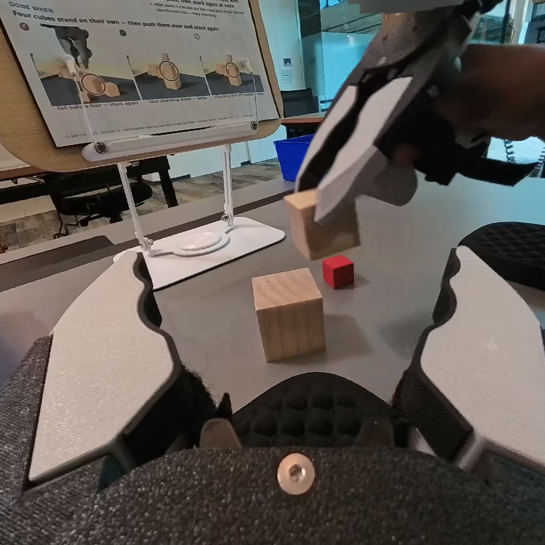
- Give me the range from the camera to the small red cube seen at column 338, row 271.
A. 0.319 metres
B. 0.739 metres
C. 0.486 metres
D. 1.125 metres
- A
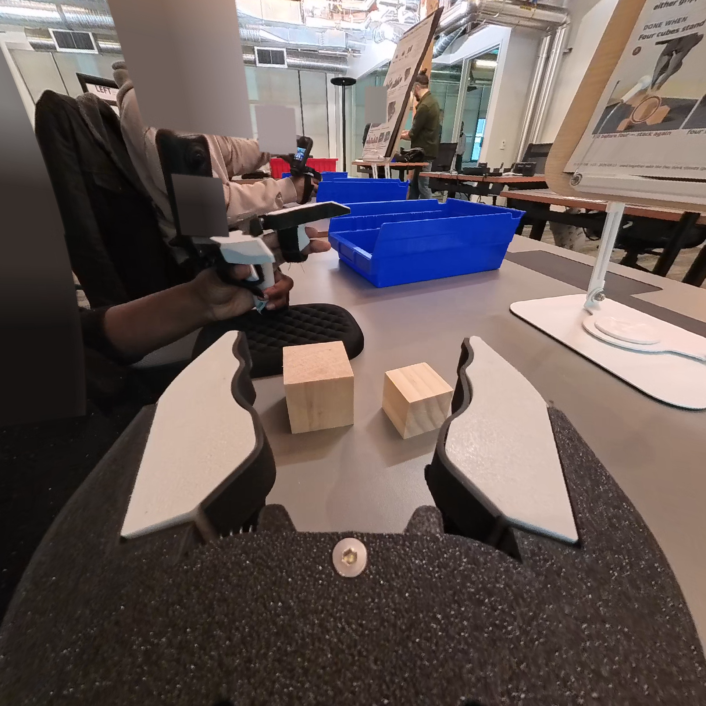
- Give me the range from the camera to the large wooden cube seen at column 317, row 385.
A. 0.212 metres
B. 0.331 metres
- A
